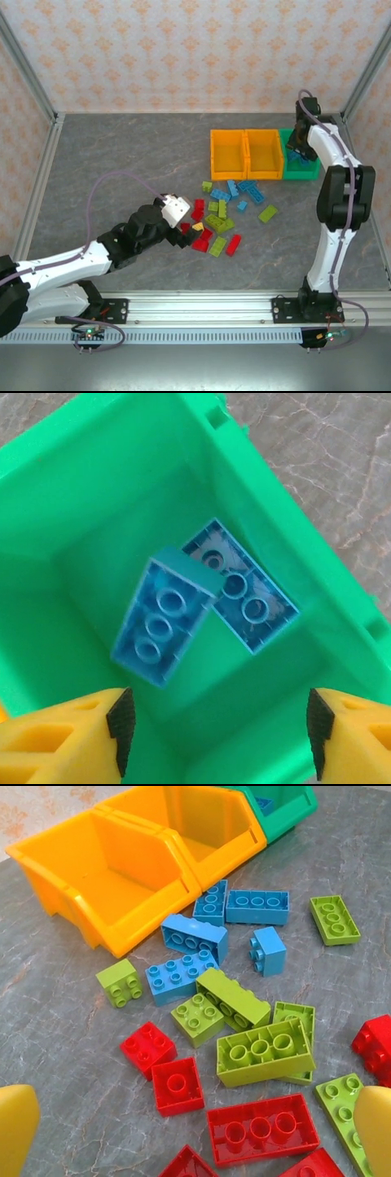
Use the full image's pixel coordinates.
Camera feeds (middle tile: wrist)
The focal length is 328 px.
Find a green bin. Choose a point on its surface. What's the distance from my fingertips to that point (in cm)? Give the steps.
Where the fingertips would meet: at (220, 703), depth ≈ 9.3 cm
Green bin: at (300, 550), depth ≈ 10.9 cm
Ahead = object depth - fingertip depth = 10.9 - 9.3 = 1.6 cm
Right of the fingertips ≈ 2.7 cm
Down from the fingertips ≈ -4.5 cm
Distance = √(ahead² + right² + down²) = √(1.6² + 2.7² + (-4.5)²) = 5.5 cm
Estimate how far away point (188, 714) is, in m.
0.183
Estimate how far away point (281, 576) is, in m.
0.150
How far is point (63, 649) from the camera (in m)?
0.143
